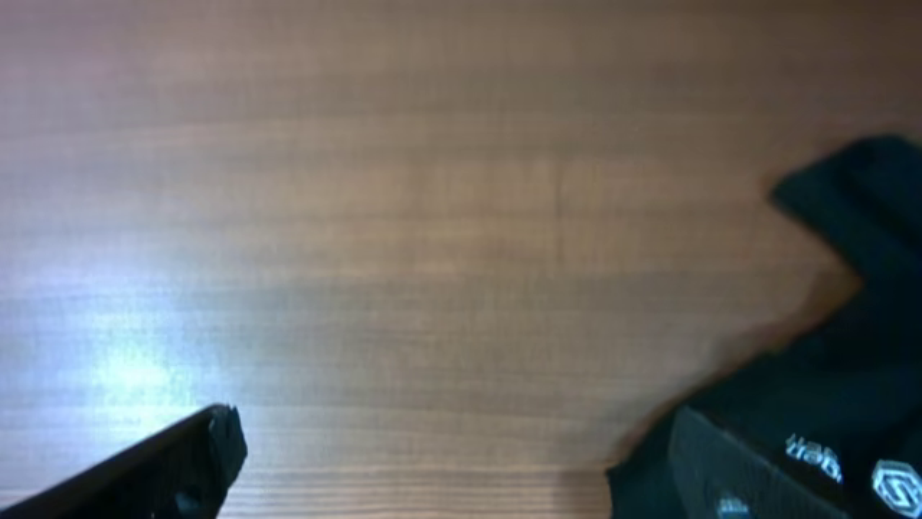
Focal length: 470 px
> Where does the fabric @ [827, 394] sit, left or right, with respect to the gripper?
Right.
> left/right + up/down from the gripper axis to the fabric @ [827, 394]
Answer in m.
0.214 metres right / 0.112 metres down.
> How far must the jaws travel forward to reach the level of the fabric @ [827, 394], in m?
About 0.141 metres.
